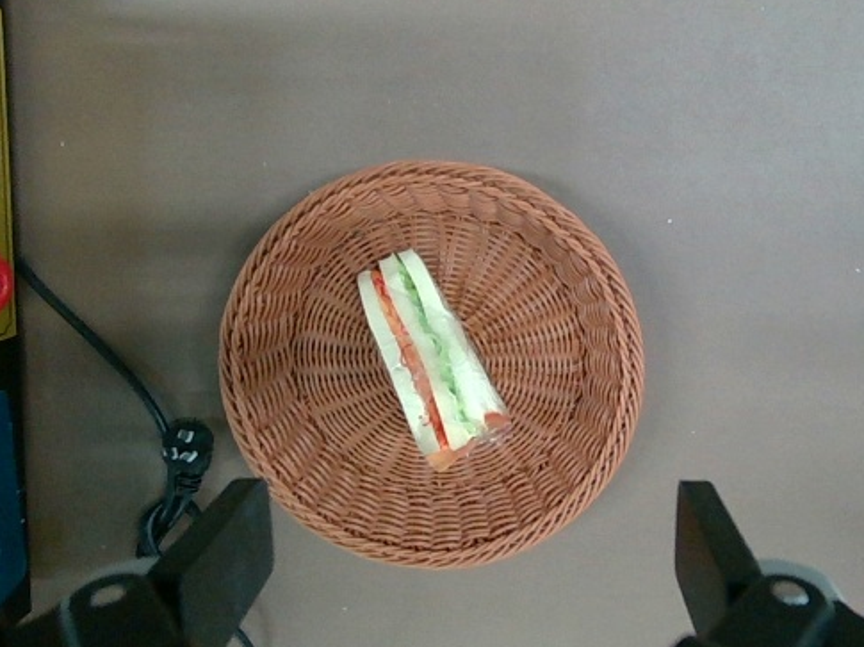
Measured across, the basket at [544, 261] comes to 29.3 cm.
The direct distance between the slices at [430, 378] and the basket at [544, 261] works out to 12.7 cm.
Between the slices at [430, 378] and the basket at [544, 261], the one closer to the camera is the slices.
